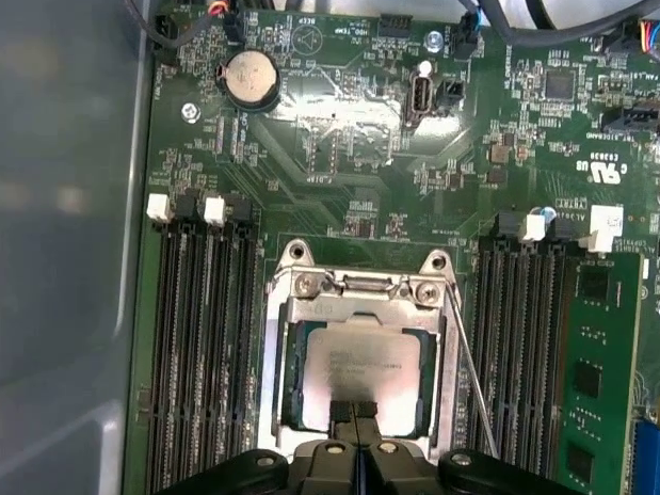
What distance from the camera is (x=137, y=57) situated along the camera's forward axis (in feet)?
0.525

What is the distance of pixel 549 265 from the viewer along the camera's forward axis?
162mm

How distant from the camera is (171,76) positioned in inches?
6.67

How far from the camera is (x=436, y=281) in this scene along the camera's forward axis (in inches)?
6.39

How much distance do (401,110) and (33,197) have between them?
0.129 metres

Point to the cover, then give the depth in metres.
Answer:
(318,309), 0.159 metres

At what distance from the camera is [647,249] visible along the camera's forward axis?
0.168 metres

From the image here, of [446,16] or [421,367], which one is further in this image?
[446,16]

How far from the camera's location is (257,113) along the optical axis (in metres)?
0.169

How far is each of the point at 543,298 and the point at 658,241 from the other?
5.3cm

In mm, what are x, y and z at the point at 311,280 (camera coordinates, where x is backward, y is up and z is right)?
(-162, -12, -7)

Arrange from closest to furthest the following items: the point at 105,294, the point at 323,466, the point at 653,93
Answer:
the point at 323,466 < the point at 105,294 < the point at 653,93

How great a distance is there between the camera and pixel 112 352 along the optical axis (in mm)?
156

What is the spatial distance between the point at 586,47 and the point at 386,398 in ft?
0.526

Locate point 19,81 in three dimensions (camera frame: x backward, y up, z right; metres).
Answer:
(-0.103, 0.041, -0.076)

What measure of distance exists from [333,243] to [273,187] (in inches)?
1.28

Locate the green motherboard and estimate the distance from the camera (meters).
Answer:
[341,133], 0.169 meters

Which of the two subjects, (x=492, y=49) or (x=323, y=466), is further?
(x=492, y=49)

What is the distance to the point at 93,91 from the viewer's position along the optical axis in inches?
5.26
